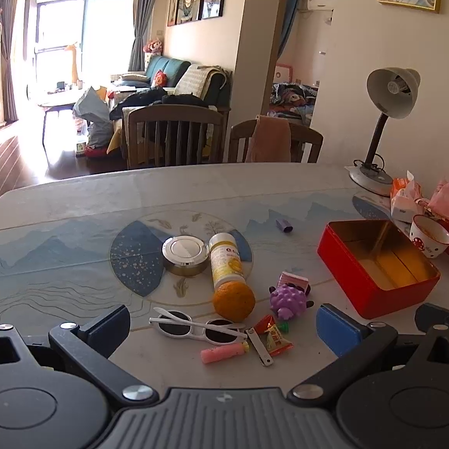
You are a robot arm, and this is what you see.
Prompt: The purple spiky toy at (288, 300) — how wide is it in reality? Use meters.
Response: 0.05m

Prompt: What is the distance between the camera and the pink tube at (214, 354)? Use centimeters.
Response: 32cm

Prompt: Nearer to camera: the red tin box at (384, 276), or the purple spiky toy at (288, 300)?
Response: The purple spiky toy

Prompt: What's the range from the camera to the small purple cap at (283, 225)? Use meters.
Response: 0.56m

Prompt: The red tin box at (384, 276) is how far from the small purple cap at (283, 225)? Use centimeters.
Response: 23cm

